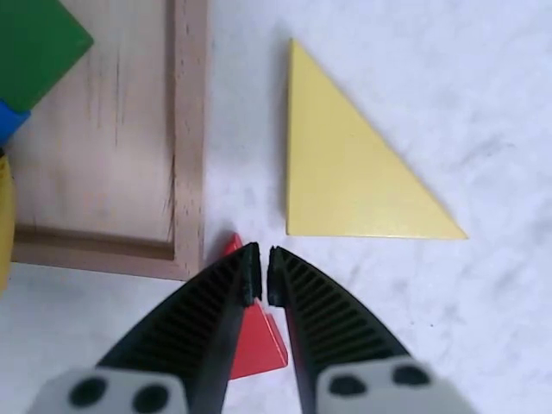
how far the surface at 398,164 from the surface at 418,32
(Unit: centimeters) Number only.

4.4

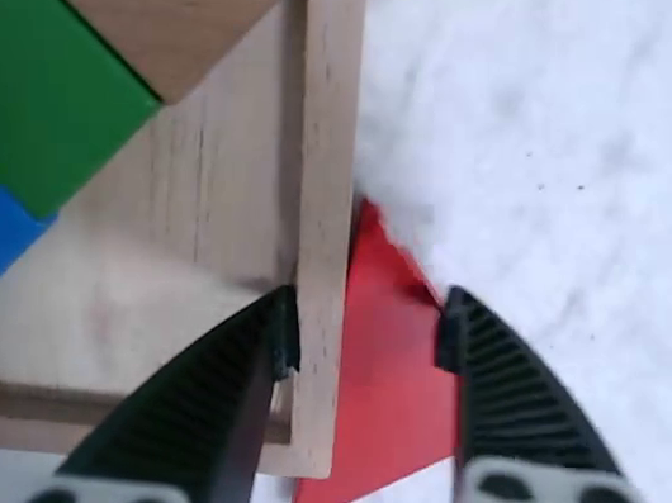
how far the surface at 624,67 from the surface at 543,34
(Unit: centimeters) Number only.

1.9

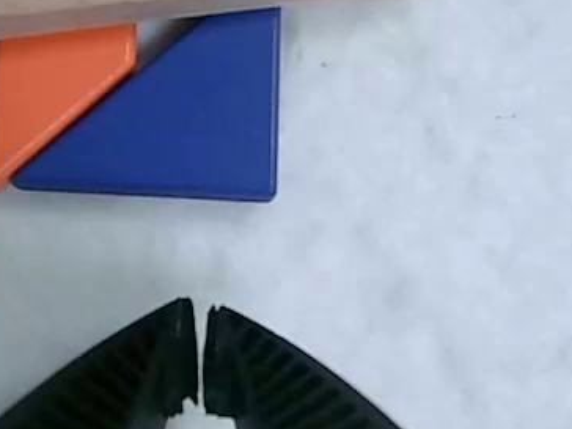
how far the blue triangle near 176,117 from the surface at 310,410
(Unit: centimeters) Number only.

6.0

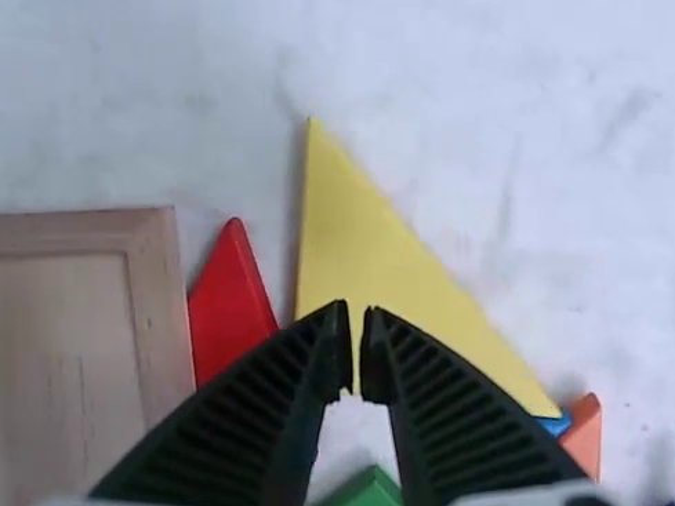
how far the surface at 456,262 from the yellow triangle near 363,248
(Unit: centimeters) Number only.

2.5

